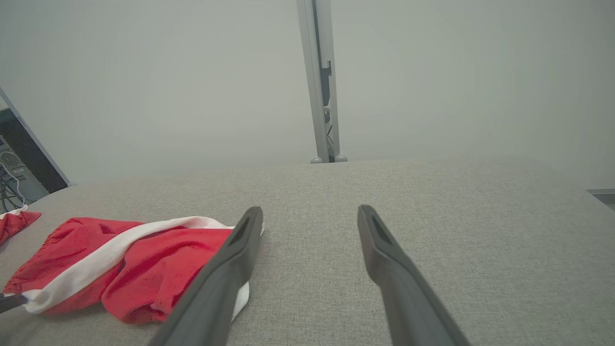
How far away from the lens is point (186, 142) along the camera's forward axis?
2.464 feet

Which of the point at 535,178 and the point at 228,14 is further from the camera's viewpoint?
the point at 228,14

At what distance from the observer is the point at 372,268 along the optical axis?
0.282 feet

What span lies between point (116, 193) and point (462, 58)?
0.812 metres

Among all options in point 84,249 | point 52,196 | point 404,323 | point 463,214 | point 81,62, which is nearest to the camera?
point 404,323

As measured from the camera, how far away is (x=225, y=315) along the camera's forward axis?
0.067 m

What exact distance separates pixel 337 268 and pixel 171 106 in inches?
27.89

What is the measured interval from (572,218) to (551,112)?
521 mm

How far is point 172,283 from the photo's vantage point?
165 mm

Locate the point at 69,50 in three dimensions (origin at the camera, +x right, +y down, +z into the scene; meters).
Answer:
(-0.660, -0.391, 0.616)

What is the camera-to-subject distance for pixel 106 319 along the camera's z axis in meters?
0.221

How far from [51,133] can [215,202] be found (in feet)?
2.817

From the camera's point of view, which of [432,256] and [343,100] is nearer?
[432,256]

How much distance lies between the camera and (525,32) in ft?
1.643

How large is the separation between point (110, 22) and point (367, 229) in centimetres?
84.5

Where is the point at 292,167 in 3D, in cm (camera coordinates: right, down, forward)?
(-3.0, -4.6, 44.8)

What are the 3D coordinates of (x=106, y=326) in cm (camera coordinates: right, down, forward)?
(-19.1, 12.8, 21.6)

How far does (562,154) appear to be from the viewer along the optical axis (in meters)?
0.641

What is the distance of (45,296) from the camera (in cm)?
19.4

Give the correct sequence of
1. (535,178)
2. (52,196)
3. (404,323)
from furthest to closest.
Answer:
(52,196)
(535,178)
(404,323)

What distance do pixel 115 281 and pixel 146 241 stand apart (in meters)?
0.039

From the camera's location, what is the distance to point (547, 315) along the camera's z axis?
0.569ft

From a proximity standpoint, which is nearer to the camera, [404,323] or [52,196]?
[404,323]
